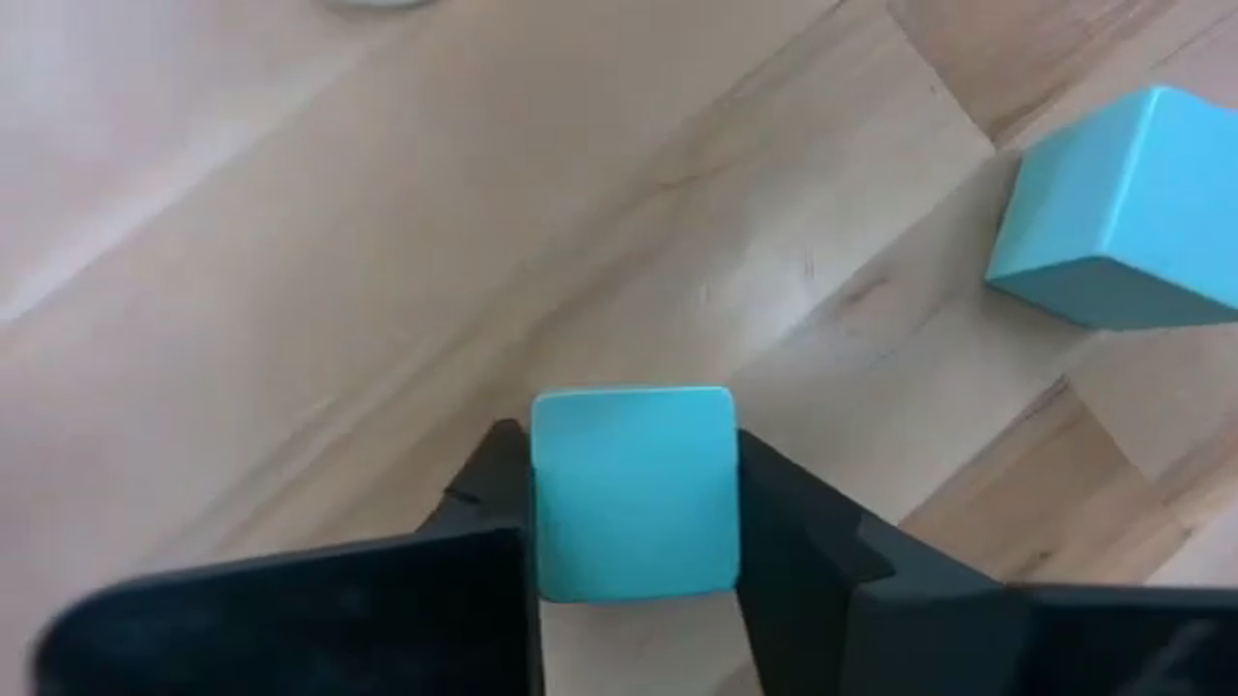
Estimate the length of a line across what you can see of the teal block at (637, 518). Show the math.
True size ≈ 3.0 cm
Opposite edges: (631, 389), (641, 598)
Apparent size = √((641 - 631)² + (598 - 389)²) = 209 px
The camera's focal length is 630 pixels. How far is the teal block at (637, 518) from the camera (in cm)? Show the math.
Distance from the camera = focal length × true size / apparent size = 630 × 3.0 / 209 = 9.0 cm
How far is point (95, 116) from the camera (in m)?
0.113
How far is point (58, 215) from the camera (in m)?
0.112
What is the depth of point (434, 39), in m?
0.119
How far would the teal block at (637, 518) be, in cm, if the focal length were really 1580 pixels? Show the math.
Distance from the camera = focal length × true size / apparent size = 1580 × 3.0 / 209 = 22.7 cm
